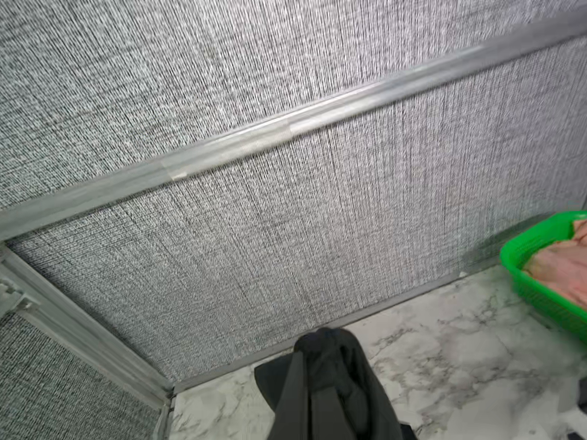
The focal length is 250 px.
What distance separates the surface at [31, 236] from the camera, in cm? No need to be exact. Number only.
41
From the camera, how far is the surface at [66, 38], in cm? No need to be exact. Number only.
30
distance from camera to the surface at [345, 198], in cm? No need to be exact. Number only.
48
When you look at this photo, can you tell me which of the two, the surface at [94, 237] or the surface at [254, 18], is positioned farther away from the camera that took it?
surface at [94, 237]
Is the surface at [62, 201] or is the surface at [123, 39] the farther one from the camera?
surface at [62, 201]
